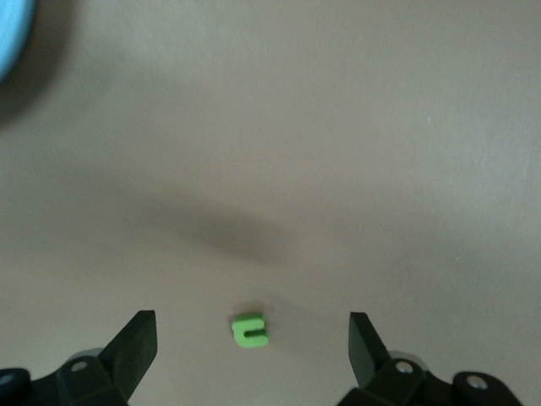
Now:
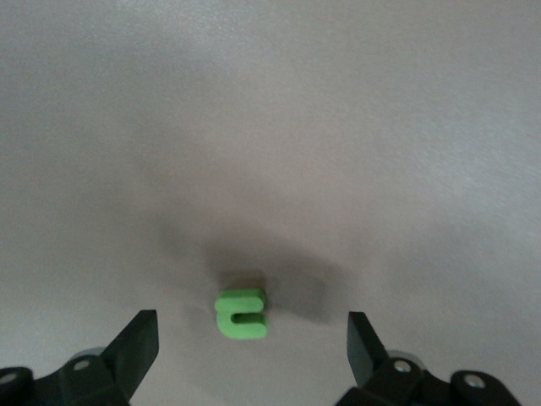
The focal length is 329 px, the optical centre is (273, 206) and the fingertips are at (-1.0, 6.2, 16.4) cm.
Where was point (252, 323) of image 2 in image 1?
[258, 336]
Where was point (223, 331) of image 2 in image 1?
[238, 343]
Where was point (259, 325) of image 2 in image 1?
[264, 337]
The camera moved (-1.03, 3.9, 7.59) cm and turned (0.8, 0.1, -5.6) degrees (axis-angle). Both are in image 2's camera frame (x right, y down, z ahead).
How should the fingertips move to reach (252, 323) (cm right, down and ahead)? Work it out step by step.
In image 1: (258, 336)
Lens distortion: small
Without the rotation = (258, 336) rotated by (-0.8, -0.1, 5.6) degrees = (244, 339)
Disparity in y = 339 − 323 = 16 px
Pixels from centre = 339 − 206 = 133 px
Depth = (focal length × move down − pixels from centre × move ahead) ÷ disparity = (329 × 3.9 − 133 × 7.59) ÷ 16 = (1283.1 − 1009.47) ÷ 16 = 273.63 ÷ 16 = 17.1 cm
Right of the camera = (x − centre x) × depth ÷ focal length = (252 − 273) × 17.1 ÷ 329 = -1.1 cm
Down from the camera = (y − centre y) × depth ÷ focal length = (323 − 206) × 17.1 ÷ 329 = 6.1 cm
From the fingertips = (right, down, depth) − fingertips = (-1.1, 6.1, 17.1) − (-1.0, 6.2, 16.4) = (-0.1, -0.1, 0.7) cm
Is that point where the fingertips would close? yes
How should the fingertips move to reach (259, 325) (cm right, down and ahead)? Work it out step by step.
In image 1: (264, 337)
Lens distortion: small
Without the rotation = (264, 337) rotated by (-0.8, -0.1, 5.6) degrees = (250, 341)
Disparity in y = 341 − 325 = 16 px
Pixels from centre = 341 − 206 = 135 px
Depth = (focal length × move down − pixels from centre × move ahead) ÷ disparity = (329 × 3.9 − 135 × 7.59) ÷ 16 = (1283.1 − 1024.65) ÷ 16 = 258.45 ÷ 16 = 16.2 cm
Right of the camera = (x − centre x) × depth ÷ focal length = (259 − 273) × 16.2 ÷ 329 = -0.7 cm
Down from the camera = (y − centre y) × depth ÷ focal length = (325 − 206) × 16.2 ÷ 329 = 5.9 cm
From the fingertips = (right, down, depth) − fingertips = (-0.7, 5.9, 16.2) − (-1.0, 6.2, 16.4) = (0.3, -0.3, -0.2) cm
Is that point where the fingertips would close? yes
